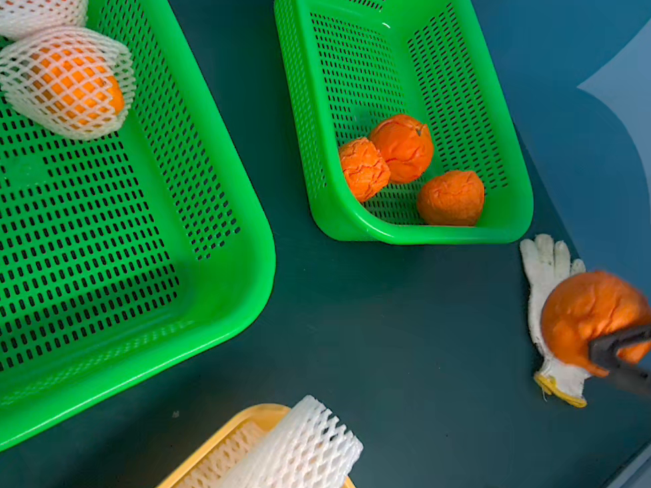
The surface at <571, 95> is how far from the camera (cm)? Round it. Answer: 72 centimetres
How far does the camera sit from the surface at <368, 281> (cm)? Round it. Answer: 49 centimetres
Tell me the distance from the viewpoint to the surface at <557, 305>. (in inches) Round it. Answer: 13 inches
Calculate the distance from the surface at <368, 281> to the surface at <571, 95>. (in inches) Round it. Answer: 18 inches
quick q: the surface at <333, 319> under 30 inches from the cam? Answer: Yes
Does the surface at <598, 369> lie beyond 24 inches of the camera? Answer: No
